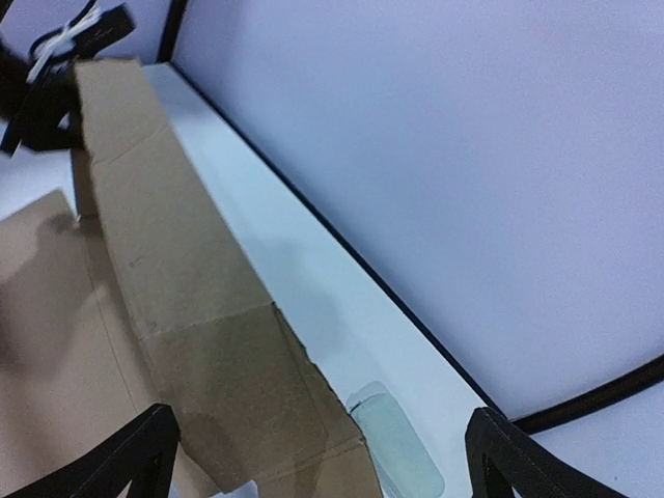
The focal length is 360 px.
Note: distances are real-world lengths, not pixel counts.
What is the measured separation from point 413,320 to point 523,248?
247mm

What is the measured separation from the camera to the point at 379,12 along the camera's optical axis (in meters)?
0.455

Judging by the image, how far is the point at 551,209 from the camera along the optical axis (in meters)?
0.421

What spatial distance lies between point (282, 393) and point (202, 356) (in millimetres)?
36

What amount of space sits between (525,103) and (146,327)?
1.581ft

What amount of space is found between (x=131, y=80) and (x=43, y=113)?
0.087m

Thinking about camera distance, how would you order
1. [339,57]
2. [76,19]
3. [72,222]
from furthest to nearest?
[339,57], [72,222], [76,19]

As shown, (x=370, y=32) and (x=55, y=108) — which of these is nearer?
(x=55, y=108)

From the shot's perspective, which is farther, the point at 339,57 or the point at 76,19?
the point at 339,57

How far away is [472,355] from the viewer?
23.25 inches

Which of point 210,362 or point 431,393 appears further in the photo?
point 431,393

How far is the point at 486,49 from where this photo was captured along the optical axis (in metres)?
0.391

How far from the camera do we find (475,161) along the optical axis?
466 millimetres

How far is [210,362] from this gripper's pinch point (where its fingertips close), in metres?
0.060

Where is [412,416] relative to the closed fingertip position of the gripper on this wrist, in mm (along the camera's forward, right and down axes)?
(398, 137, 204)

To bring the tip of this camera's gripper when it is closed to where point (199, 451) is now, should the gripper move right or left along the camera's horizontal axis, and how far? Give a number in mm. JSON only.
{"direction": "left", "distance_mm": 48}

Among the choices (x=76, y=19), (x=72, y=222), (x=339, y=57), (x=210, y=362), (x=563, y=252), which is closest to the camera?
(x=210, y=362)

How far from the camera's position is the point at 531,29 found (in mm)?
341

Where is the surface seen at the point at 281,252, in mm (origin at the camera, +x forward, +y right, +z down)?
(566, -66, 5)

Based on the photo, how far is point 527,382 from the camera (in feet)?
1.747

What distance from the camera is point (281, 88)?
24.63 inches

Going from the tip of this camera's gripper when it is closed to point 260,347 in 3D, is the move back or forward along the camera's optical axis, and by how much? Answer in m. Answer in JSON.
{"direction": "forward", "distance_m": 0.052}

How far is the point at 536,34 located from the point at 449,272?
38.9 centimetres

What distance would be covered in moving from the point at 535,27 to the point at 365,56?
0.866 feet

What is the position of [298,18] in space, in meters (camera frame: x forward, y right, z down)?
(0.539, -0.044, -0.411)

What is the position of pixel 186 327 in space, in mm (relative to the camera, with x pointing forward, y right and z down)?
(135, -56, 32)

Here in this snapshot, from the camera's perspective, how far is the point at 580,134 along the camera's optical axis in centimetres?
35.8
